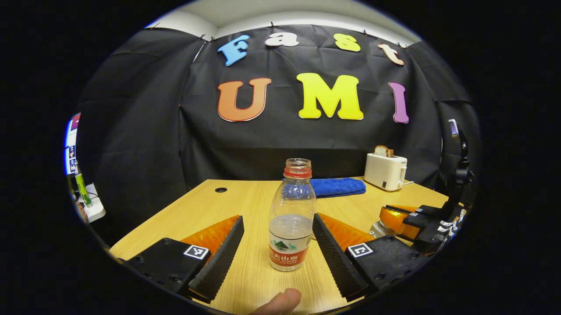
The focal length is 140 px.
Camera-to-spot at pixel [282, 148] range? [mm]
666 millimetres
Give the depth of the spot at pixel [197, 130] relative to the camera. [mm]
651 millimetres
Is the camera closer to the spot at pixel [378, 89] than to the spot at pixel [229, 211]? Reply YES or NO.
NO
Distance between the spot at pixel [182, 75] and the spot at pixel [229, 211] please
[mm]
924 millimetres
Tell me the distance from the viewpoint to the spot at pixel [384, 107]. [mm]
567 millimetres
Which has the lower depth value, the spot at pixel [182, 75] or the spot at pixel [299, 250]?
the spot at pixel [299, 250]
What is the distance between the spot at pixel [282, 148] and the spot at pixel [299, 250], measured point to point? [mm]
554 millimetres
